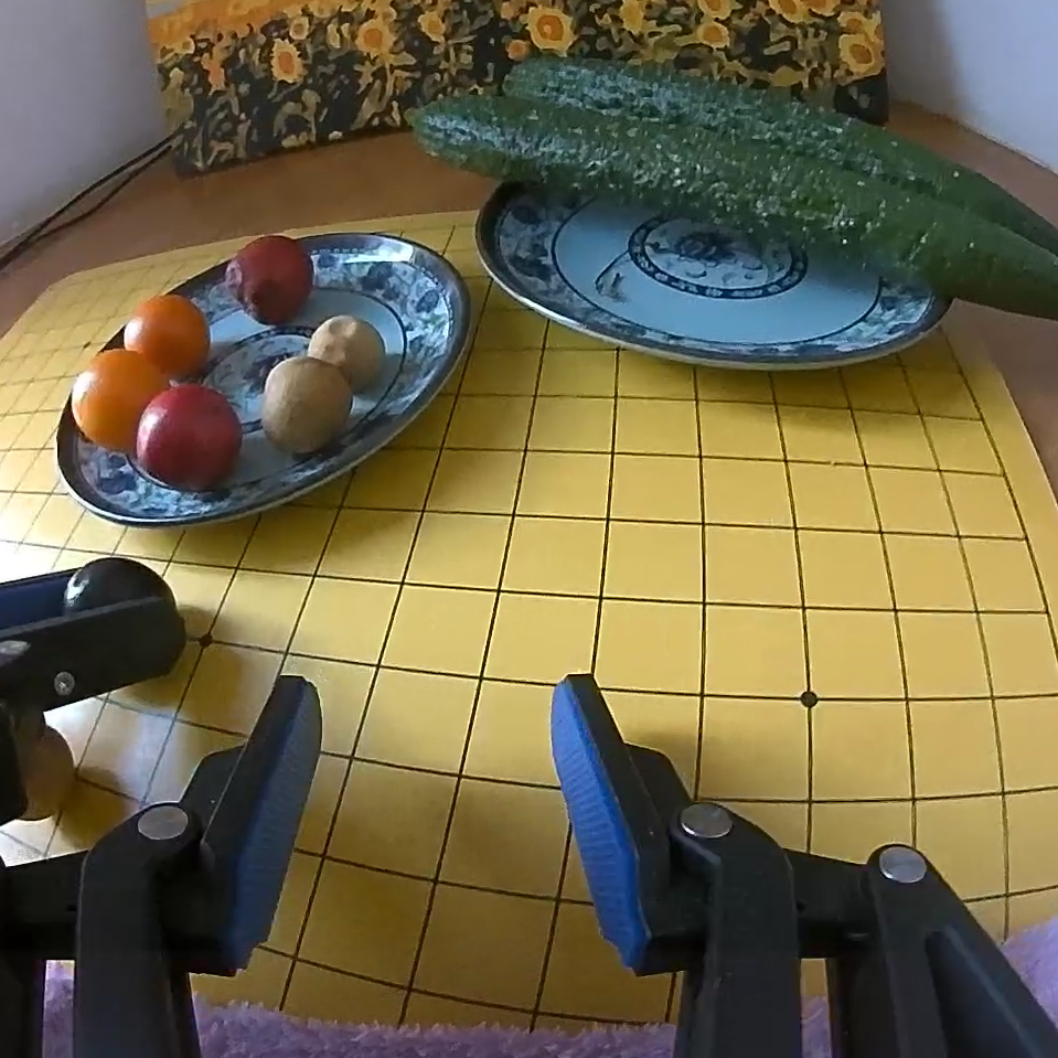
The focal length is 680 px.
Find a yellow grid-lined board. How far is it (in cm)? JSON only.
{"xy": [821, 591], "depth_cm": 13.7}
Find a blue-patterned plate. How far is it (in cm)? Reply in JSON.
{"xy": [392, 282], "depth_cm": 23.8}
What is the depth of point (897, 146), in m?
0.167
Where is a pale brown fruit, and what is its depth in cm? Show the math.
Pixel: (306, 402)
Edges: (293, 452), (316, 360)
Size in pixels = sqrt((316 - 293)^2 + (452 - 360)^2) = 95 px
Physical size: about 2.6 cm
Depth = focal length * physical size / size in pixels = 680 * 2.6 / 95 = 18.6 cm
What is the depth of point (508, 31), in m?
0.335
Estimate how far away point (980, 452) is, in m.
0.149
